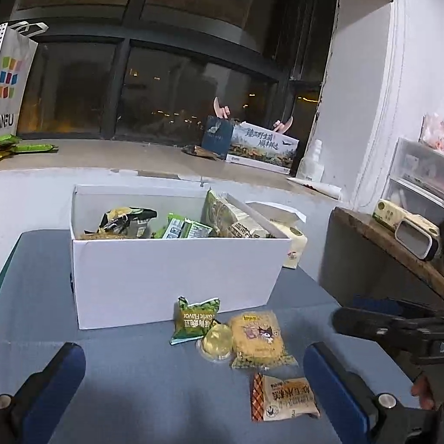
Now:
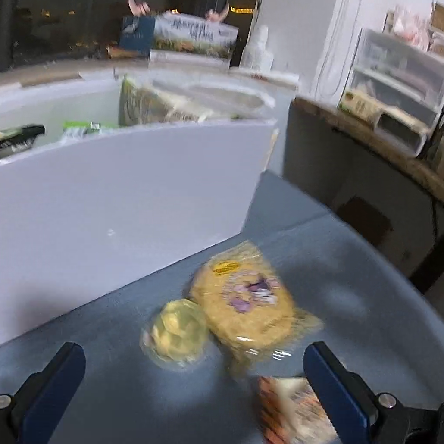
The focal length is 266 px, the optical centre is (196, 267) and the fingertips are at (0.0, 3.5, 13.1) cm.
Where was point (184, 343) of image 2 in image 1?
[218, 348]
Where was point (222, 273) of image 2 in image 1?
[248, 319]
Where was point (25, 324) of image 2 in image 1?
[132, 321]
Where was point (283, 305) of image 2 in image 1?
[275, 344]
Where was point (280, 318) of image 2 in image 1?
[270, 349]
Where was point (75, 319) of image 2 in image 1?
[162, 325]
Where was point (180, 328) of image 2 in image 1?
[219, 339]
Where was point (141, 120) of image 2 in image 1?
[216, 222]
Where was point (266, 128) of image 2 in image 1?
[288, 242]
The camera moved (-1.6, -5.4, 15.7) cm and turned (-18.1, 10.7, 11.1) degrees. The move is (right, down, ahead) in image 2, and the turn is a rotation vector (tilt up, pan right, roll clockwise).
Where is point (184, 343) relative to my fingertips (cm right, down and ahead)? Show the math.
Same point in image 1: (218, 348)
Lens distortion: small
Without the rotation = (218, 348) rotated by (18.1, -10.7, -11.1) degrees = (175, 261)
Disparity in y = 261 - 343 = -82 px
Pixels from centre = 261 - 267 = -6 px
Depth = (focal length * move down - pixels from centre * move ahead) / disparity = (266 * (-5.4) - (-6) * 15.7) / (-82) = (-1436.4 - (-94.2)) / (-82) = -1342.2 / (-82) = 16.4 cm
Right of the camera: about -0.8 cm
Down from the camera: about 4.9 cm
Offset = (right, down, depth) - fingertips = (-0.8, 4.9, 16.4) - (0.0, 3.5, 13.1) = (-0.8, 1.4, 3.3) cm
Would the fingertips close on that exact spot? no
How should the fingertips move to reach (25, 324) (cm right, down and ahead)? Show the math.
Same point in image 1: (132, 321)
Lens distortion: too large to triangulate
Estimated depth: about 14.7 cm
Right of the camera: about -11.3 cm
Down from the camera: about 3.8 cm
Offset = (right, down, depth) - fingertips = (-11.3, 3.8, 14.7) - (0.0, 3.5, 13.1) = (-11.3, 0.3, 1.6) cm
Would the fingertips close on that exact spot? no
